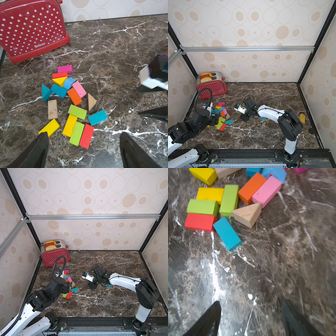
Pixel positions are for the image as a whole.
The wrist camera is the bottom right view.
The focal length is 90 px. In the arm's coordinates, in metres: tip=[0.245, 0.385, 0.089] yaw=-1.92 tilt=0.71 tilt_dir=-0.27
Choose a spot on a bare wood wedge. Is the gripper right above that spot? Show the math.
Bare wood wedge: at (247, 214)
Where the gripper would land: (255, 292)
Offset right in the image ≈ -0.013 m
Offset up in the image ≈ 0.125 m
Image right, in the arm's axes = (cos(yaw), sin(yaw)) = (cos(-1.92), sin(-1.92)) = (-0.342, -0.940)
Image up, in the arm's axes = (-sin(yaw), cos(yaw)) = (0.940, -0.342)
Move = offset right × image right + offset up × image up = -0.013 × (-0.342, -0.940) + 0.125 × (0.940, -0.342) = (0.122, -0.031) m
Target = tip + move = (0.245, 0.385) + (0.122, -0.031) = (0.367, 0.354) m
Length of the move = √(0.122² + (-0.031)²) = 0.126 m
Lined up (within 0.02 m)? 0.126 ≥ 0.02, so no
